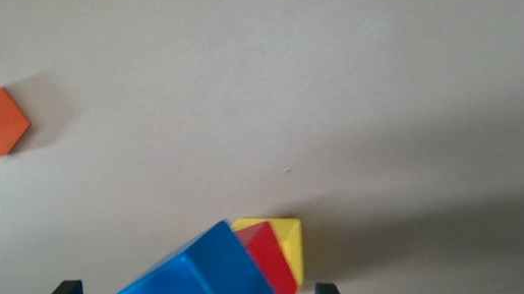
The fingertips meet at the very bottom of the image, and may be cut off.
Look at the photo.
* **depth of the red block at column 259, row 240:** 22.0 centimeters
* **planar fingertip move to the red block at column 259, row 240:** 2.8 centimeters to the right / 0.3 centimeters up
* **fingertip advance needed to reach the yellow cube:** 11.2 centimeters
* **the yellow cube horizontal offset from tool tip:** 5.2 centimeters to the right
